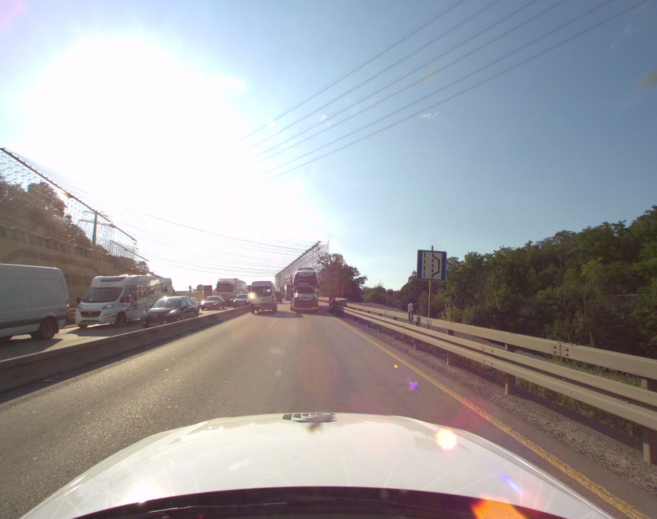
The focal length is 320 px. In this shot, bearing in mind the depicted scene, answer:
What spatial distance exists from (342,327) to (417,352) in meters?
6.14

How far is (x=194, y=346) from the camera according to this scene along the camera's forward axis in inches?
373

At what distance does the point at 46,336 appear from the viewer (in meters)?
10.9

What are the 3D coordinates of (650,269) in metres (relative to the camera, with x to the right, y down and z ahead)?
(79.02, 2.90, 86.50)

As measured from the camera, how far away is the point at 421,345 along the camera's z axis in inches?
418

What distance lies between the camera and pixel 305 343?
9.71 m

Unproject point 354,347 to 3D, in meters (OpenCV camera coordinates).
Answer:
(0.69, 2.48, 9.16)

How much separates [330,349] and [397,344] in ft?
7.69

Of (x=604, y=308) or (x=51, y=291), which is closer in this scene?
(x=51, y=291)

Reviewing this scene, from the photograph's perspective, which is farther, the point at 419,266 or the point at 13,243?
the point at 13,243

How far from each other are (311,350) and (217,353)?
248cm

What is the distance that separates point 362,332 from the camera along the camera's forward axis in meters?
12.7

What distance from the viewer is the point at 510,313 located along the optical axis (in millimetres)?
66335

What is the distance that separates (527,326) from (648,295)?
78.3ft

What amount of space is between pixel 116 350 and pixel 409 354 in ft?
24.9

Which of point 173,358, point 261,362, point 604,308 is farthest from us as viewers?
point 604,308

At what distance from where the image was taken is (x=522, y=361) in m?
4.35

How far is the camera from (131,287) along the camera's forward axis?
1659cm

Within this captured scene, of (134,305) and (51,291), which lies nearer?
(51,291)

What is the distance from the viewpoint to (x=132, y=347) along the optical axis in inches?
340

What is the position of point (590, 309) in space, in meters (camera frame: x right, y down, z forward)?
(41.77, 8.15, 55.00)

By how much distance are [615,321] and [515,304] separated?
1492 centimetres

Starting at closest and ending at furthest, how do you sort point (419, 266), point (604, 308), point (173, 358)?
point (173, 358) → point (419, 266) → point (604, 308)
